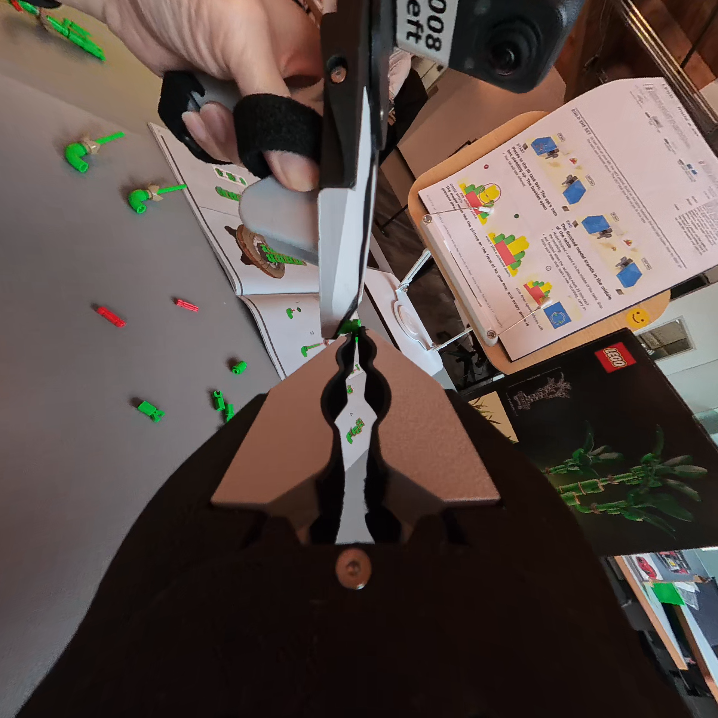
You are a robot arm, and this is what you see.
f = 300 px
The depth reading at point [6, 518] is 12.6 cm.
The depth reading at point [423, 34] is 15.1 cm.
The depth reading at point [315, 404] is 9.0 cm.
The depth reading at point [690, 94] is 289.0 cm.
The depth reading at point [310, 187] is 13.2 cm.
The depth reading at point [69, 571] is 13.3 cm.
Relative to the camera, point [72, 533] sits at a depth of 13.8 cm.
